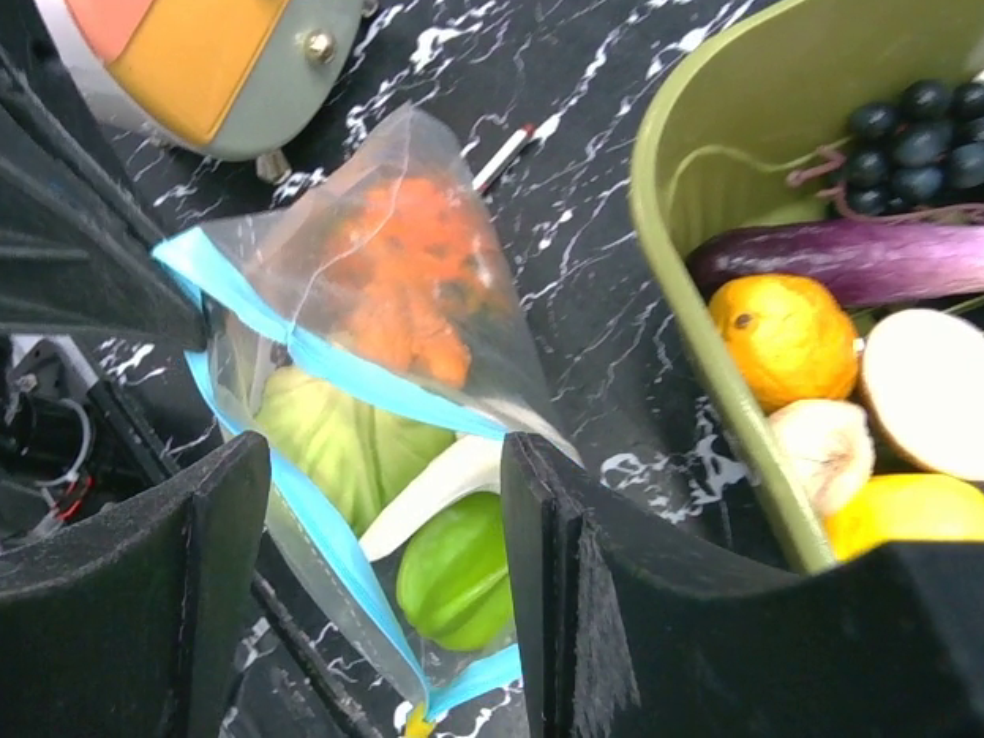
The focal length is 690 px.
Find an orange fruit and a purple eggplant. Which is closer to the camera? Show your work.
Orange fruit: pixel (785, 335), depth ≈ 27.5 cm
Purple eggplant: pixel (888, 256), depth ≈ 30.6 cm
Depths: 27.5 < 30.6
Closer: orange fruit
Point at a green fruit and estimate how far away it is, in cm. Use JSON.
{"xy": [455, 572], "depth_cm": 26.7}
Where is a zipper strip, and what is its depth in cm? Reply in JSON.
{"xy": [274, 335], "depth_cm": 17.9}
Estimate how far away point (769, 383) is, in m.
0.280
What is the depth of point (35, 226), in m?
0.171
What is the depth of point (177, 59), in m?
0.390
